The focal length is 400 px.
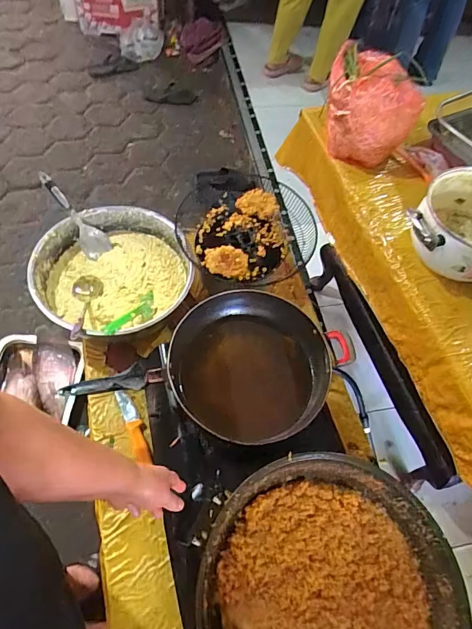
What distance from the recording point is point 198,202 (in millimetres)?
1786

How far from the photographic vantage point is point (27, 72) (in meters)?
2.04

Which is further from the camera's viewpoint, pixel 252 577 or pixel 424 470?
pixel 424 470

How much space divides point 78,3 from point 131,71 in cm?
44.4

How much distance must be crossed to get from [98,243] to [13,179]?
3.226ft

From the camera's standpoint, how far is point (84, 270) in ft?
3.42

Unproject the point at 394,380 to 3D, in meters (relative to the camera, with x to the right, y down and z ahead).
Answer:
(0.419, 0.174, 1.064)

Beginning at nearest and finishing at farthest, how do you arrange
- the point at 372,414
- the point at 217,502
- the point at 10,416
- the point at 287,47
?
the point at 10,416, the point at 217,502, the point at 372,414, the point at 287,47

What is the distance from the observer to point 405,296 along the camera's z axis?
0.74 meters

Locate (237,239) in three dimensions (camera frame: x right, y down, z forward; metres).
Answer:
(0.004, -0.191, 1.033)

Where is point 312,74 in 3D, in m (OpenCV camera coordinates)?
(0.389, -1.217, 2.043)

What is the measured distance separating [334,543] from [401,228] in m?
0.59

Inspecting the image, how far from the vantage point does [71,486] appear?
1.348ft

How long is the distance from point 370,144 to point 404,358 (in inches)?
17.20

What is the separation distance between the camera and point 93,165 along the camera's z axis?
1.77 m

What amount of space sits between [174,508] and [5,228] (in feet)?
4.70

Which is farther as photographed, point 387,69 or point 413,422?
point 413,422

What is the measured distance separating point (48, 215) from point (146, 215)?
2.489 ft

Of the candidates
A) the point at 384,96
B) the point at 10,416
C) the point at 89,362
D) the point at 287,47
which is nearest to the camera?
the point at 10,416

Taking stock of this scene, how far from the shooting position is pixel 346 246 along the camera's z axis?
3.025ft

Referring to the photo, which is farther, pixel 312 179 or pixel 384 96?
pixel 312 179

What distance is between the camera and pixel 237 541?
2.114ft

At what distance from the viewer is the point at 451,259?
68.6 cm
